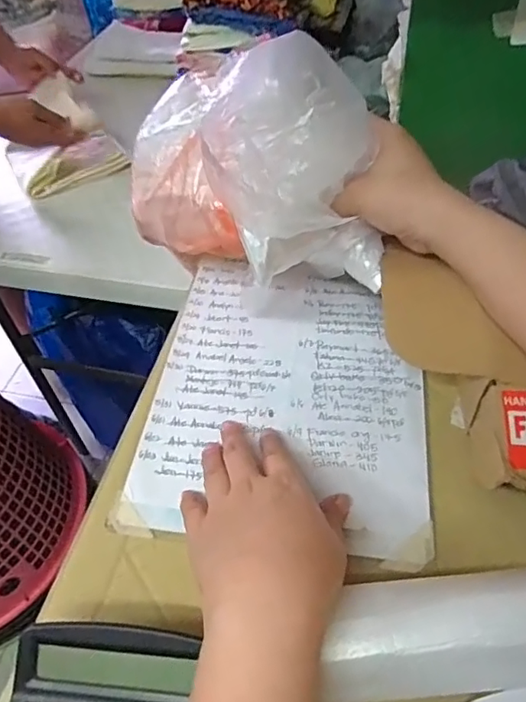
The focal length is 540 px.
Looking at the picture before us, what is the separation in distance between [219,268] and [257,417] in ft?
0.604

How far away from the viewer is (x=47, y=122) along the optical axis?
84.0cm

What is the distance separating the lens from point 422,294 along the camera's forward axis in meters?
0.402

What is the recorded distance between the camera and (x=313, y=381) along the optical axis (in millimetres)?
450

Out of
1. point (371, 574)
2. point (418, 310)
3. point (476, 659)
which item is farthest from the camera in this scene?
point (418, 310)

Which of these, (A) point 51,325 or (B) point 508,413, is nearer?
(B) point 508,413

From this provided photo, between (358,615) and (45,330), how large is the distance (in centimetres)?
99.4

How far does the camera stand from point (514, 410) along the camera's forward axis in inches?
13.56

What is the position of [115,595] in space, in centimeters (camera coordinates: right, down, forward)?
(-9.4, 15.7, 34.9)

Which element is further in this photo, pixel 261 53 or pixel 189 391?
pixel 189 391

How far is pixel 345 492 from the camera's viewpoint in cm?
38.6

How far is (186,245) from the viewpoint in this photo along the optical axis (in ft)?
1.388

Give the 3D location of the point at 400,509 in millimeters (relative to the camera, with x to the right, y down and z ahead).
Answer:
(95, 109, 375)

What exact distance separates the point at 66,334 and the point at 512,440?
0.995m

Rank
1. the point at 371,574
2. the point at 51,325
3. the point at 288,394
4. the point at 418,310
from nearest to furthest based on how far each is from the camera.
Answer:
the point at 371,574 < the point at 418,310 < the point at 288,394 < the point at 51,325

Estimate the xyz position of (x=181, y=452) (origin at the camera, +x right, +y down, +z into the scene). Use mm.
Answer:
(-62, 77, 413)

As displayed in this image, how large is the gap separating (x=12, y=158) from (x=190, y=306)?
2.207ft

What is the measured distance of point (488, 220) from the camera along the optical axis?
361 mm

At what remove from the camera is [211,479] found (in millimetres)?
363

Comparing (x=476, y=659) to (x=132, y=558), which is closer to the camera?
(x=476, y=659)

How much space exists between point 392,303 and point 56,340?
93.5cm

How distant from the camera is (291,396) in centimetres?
44.2

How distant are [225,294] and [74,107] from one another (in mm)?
603
